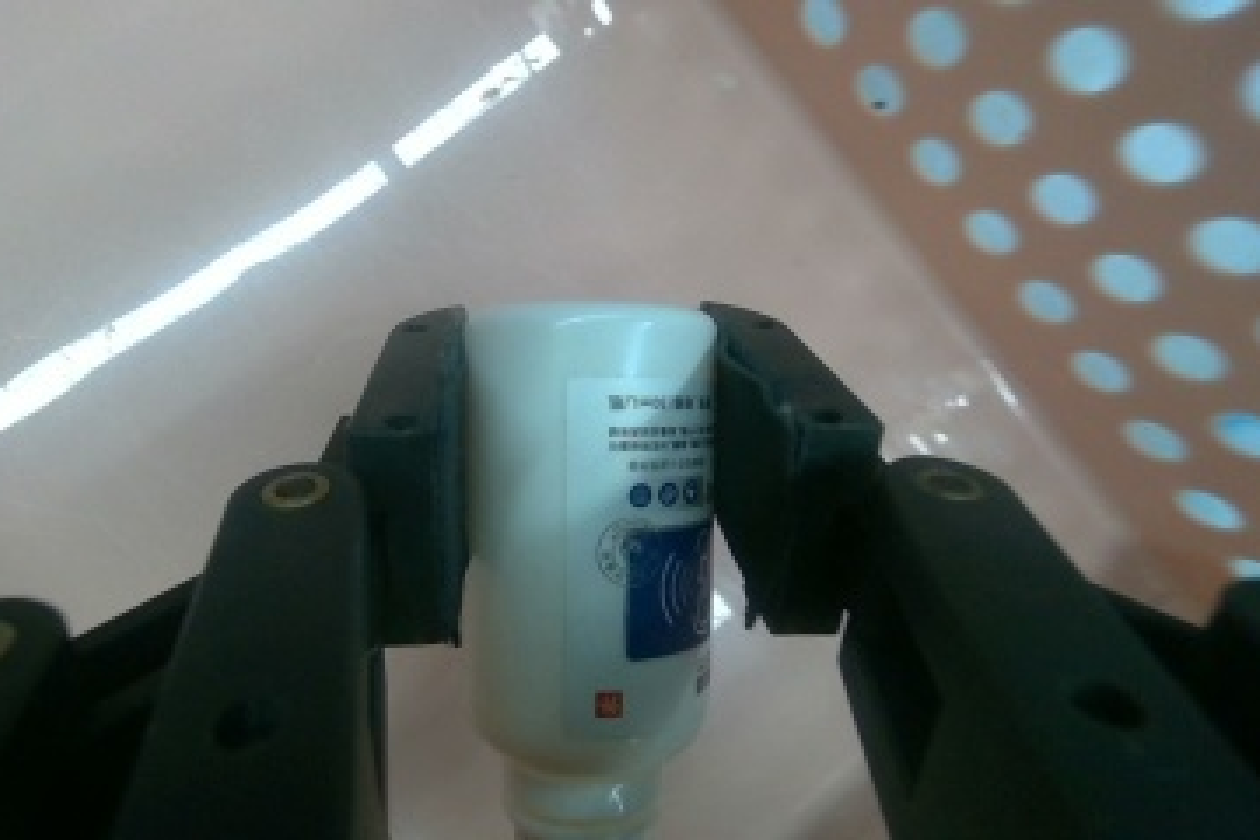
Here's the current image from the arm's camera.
<question>Give an estimate of the overall length of the blue-printed label.
1) 0.090 meters
2) 0.021 meters
3) 0.044 meters
4) 0.010 meters</question>
<answer>3)</answer>
<question>What depth would a depth sensor at the camera report for the blue-printed label?
1) 0.047 meters
2) 0.092 meters</question>
<answer>2)</answer>
